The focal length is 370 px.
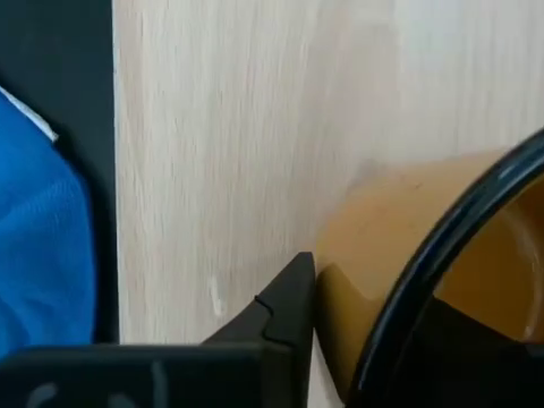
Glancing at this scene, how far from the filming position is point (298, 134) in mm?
136

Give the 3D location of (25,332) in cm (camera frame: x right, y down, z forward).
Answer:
(-10.7, 5.6, 16.6)

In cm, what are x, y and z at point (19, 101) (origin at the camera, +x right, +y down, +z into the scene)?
(-11.4, -4.7, 17.5)

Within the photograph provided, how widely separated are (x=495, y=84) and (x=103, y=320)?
0.660 ft

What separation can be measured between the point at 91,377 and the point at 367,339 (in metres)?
0.040

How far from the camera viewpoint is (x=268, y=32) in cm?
13.4

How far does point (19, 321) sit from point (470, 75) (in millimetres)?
214

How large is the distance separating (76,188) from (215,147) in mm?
76

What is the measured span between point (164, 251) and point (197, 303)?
0.023 m

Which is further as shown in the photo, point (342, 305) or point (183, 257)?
point (183, 257)

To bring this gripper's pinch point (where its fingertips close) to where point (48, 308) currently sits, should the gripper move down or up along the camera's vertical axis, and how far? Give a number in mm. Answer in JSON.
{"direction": "down", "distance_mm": 26}

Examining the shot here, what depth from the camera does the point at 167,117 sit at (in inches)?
5.28

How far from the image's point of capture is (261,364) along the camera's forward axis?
1.37 inches

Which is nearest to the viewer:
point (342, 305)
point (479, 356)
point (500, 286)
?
point (479, 356)

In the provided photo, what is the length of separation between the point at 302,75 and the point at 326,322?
92 millimetres

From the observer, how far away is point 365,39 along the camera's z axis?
135mm

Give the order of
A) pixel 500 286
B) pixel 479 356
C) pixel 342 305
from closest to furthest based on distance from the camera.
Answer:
pixel 479 356 → pixel 342 305 → pixel 500 286

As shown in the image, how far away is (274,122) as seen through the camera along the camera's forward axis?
0.444 feet

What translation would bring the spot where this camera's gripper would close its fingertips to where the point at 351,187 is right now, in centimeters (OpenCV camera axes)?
(1.2, -2.6, 3.0)

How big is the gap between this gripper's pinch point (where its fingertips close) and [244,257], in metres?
0.041

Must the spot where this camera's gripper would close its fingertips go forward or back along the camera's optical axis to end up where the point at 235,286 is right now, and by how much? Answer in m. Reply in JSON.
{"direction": "forward", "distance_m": 0.029}

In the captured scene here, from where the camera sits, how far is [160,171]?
135mm

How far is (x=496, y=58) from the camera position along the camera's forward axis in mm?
138

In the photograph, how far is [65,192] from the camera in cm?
16.9

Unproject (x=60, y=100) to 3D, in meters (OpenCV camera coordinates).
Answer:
(-0.100, -0.049, 0.182)

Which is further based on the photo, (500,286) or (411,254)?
(500,286)
